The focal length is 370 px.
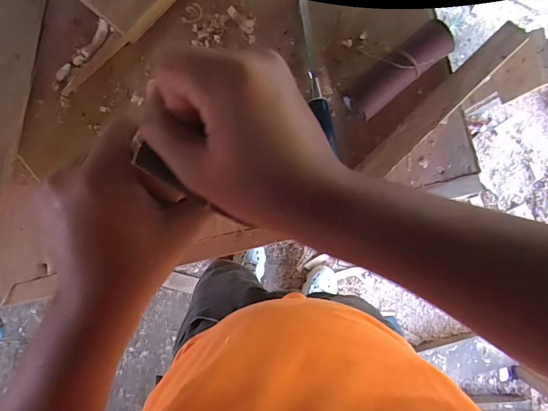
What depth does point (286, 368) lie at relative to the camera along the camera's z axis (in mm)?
284

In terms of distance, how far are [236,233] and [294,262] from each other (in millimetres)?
978

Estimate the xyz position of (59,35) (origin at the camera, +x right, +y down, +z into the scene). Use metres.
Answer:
(-0.210, -0.166, 0.365)

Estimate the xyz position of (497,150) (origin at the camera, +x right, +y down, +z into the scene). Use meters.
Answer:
(0.781, -0.193, 1.304)

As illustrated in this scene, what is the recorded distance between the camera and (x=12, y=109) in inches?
13.94

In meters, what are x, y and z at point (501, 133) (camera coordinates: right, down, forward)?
(0.799, -0.254, 1.314)

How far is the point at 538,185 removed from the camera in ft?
4.259

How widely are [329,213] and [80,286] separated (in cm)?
15.7

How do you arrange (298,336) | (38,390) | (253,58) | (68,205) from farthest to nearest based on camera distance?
(298,336) → (38,390) → (68,205) → (253,58)

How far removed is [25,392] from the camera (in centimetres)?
23.7

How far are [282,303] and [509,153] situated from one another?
127.0cm

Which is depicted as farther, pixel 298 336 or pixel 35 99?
pixel 35 99

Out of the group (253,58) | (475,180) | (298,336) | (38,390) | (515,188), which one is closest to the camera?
(253,58)

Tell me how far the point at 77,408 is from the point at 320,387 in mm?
164

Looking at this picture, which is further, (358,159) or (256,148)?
(358,159)

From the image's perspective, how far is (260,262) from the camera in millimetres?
1311

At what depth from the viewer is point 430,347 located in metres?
1.224

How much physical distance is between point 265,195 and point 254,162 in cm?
1.8

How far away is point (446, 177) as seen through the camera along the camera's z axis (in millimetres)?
352

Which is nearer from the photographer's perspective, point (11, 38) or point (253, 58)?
point (253, 58)

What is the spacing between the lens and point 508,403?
1236 millimetres

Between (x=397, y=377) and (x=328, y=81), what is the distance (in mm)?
267

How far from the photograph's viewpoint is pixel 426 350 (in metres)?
1.231
